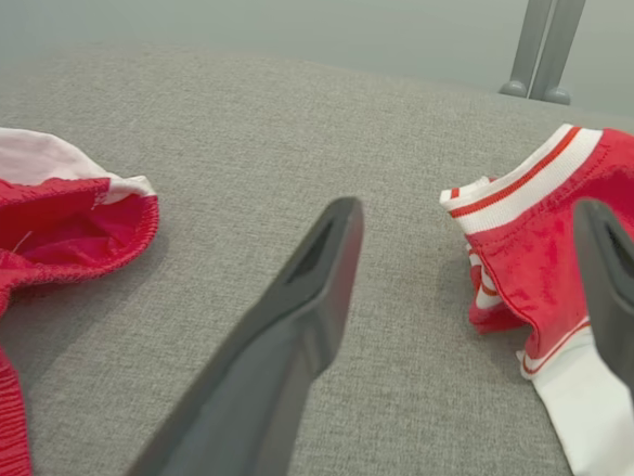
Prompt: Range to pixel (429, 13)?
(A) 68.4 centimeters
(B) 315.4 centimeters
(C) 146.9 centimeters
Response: (A) 68.4 centimeters

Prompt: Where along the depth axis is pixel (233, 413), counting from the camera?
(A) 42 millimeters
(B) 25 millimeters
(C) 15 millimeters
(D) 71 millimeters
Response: (D) 71 millimeters

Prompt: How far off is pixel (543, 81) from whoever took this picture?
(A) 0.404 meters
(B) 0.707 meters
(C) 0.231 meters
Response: (B) 0.707 meters

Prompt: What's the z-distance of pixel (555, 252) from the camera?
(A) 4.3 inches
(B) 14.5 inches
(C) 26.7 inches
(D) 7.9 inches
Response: (D) 7.9 inches

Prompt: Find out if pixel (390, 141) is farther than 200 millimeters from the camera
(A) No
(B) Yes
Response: (B) Yes

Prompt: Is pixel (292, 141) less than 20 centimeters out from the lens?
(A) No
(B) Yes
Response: (A) No

